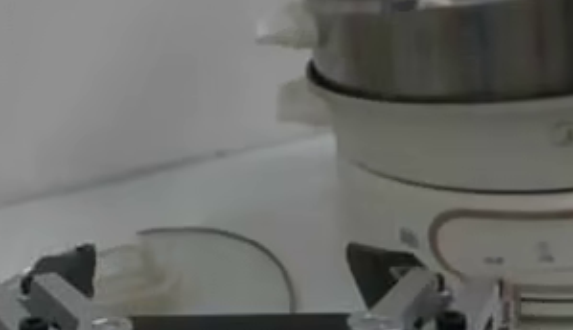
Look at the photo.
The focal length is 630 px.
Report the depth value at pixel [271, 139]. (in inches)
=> 30.7 in
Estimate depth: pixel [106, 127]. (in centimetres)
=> 73.9 cm
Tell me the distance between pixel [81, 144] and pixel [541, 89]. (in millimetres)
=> 545 mm
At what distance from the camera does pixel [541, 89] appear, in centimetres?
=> 35.3 cm
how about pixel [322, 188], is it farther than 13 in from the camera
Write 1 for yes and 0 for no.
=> 1
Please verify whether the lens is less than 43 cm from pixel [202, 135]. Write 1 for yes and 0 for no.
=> 0
